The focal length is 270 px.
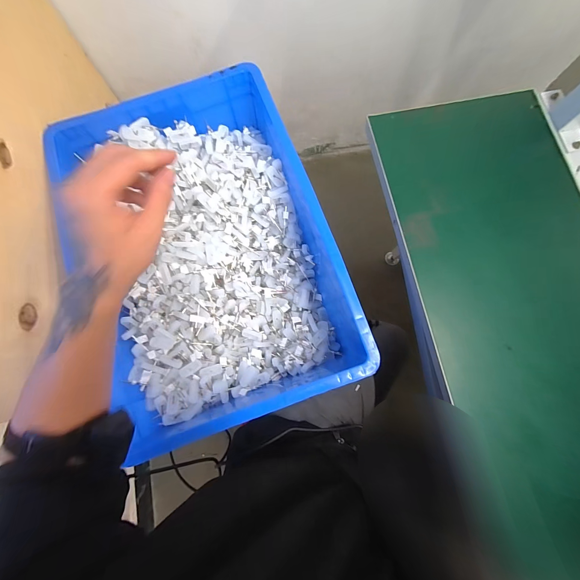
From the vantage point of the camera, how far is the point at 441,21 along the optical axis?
779mm

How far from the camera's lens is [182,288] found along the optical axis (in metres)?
0.555

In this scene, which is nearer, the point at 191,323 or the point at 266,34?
the point at 191,323

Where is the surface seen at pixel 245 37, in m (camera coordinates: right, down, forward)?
(-0.123, -0.702, 0.740)

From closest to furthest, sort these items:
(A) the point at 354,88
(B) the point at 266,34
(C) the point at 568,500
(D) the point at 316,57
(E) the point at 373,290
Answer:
(C) the point at 568,500 → (B) the point at 266,34 → (D) the point at 316,57 → (A) the point at 354,88 → (E) the point at 373,290

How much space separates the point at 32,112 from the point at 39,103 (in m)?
0.036

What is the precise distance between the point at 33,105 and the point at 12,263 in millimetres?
310

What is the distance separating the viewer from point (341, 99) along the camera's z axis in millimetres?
994

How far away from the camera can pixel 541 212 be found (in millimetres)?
421

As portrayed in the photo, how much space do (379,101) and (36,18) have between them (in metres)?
0.987

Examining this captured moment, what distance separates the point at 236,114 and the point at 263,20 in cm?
39.3

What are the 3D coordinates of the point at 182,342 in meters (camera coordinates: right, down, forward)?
(-0.211, 0.102, 0.521)

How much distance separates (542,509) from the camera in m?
0.372

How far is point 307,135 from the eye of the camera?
3.693 ft

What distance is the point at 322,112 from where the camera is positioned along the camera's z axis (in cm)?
104.0

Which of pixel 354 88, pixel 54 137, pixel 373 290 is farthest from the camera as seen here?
pixel 373 290

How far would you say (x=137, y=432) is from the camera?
1.399 feet

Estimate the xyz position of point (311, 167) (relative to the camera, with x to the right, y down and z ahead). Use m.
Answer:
(0.104, -0.577, 1.256)

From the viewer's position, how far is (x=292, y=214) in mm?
560

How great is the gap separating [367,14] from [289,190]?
65.0cm

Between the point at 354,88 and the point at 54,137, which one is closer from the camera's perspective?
the point at 54,137

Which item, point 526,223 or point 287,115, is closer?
point 526,223

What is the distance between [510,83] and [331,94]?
2.355 feet
